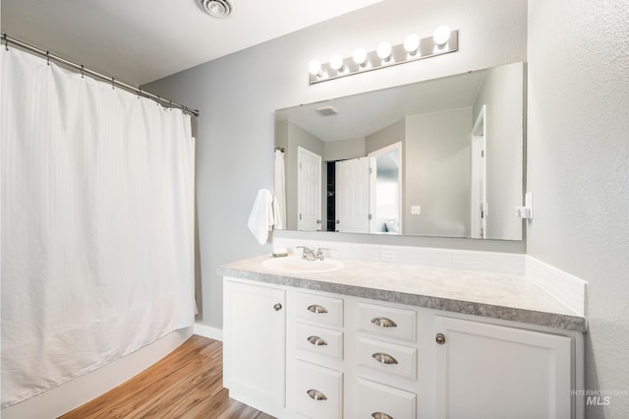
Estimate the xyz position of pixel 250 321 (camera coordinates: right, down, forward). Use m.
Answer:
(-0.36, 0.62, 1.39)

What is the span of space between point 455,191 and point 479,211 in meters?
0.16

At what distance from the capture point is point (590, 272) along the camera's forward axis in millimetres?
745

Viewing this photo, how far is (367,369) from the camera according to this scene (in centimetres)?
110

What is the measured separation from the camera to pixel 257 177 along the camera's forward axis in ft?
6.84

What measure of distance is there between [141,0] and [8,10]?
2.90 ft

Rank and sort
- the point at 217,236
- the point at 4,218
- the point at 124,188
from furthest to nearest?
1. the point at 217,236
2. the point at 124,188
3. the point at 4,218

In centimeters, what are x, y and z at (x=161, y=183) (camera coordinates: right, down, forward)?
(-123, -21, 204)

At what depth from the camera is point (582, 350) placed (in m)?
0.79

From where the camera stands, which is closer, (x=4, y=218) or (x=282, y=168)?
(x=4, y=218)

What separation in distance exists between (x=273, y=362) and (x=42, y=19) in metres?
2.72

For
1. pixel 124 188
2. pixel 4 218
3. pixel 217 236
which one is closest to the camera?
pixel 4 218

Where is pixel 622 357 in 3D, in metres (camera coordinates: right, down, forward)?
(0.75, 0.36, 0.62)

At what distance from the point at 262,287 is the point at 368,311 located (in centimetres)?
57

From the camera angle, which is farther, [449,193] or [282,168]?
[282,168]

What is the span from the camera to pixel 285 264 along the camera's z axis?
65.6 inches

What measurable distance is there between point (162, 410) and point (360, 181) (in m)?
1.81

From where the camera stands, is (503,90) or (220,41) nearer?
(503,90)

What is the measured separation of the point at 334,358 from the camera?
1.17 m

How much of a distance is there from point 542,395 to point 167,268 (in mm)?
2290

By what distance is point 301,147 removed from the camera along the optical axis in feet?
6.19

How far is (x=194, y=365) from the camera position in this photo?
6.22ft

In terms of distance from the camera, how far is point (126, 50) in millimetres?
2125
